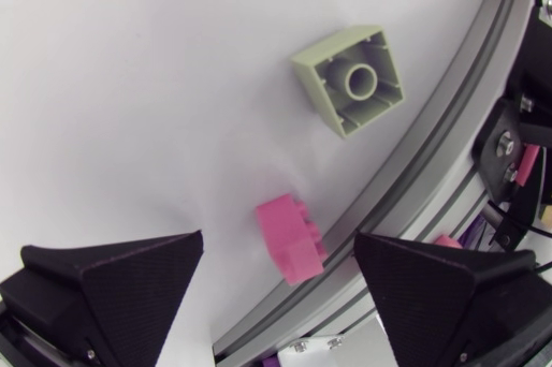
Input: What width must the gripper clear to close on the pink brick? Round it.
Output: Just about 1 inch.
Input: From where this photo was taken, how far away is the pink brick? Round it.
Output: Its depth is about 4 inches.
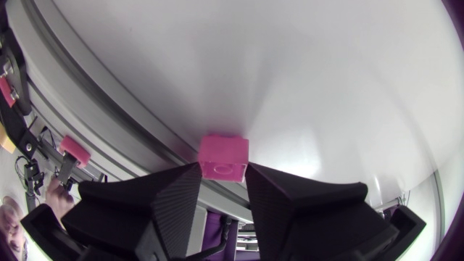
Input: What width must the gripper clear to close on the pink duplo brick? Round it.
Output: Just about 1 inch.
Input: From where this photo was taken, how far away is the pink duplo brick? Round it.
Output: Its depth is about 4 inches.
